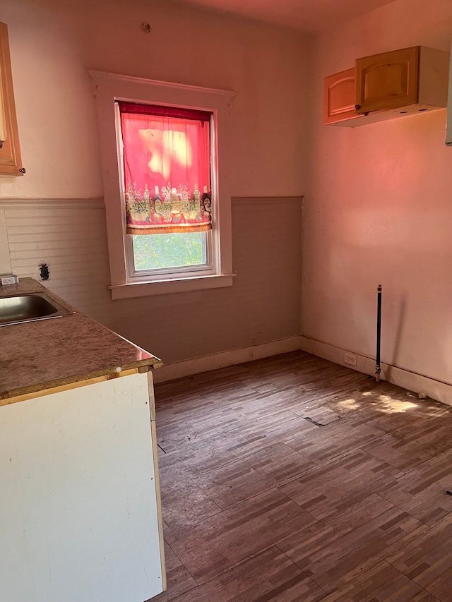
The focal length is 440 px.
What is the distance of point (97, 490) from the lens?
55.0 inches

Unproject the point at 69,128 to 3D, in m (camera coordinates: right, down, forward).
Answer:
(-1.06, -1.17, 2.97)

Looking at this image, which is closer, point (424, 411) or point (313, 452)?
point (313, 452)

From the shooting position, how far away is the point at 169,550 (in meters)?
1.87

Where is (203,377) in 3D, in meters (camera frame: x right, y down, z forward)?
(-0.19, 0.65, 3.72)

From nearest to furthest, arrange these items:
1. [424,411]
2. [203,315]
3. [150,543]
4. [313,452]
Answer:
1. [150,543]
2. [313,452]
3. [424,411]
4. [203,315]

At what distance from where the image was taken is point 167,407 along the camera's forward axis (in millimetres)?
3172

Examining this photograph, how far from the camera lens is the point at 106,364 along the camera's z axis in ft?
4.49

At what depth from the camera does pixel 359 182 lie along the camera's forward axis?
3.59 m

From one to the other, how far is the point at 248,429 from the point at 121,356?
5.39ft

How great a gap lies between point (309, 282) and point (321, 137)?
4.36 ft

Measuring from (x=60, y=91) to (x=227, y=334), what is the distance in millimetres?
2275

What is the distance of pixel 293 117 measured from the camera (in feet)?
13.0

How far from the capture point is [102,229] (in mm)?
3186

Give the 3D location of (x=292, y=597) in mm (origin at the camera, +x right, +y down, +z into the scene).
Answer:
(249, 1106, 1626)

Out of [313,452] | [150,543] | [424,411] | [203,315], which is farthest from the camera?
[203,315]

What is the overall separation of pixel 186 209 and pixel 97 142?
2.75 ft

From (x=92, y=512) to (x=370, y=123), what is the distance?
3.25 metres

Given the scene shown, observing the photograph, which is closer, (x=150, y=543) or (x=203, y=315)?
(x=150, y=543)

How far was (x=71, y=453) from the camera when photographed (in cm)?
133

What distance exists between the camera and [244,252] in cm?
388

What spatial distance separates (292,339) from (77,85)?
112 inches

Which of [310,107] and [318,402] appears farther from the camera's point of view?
[310,107]
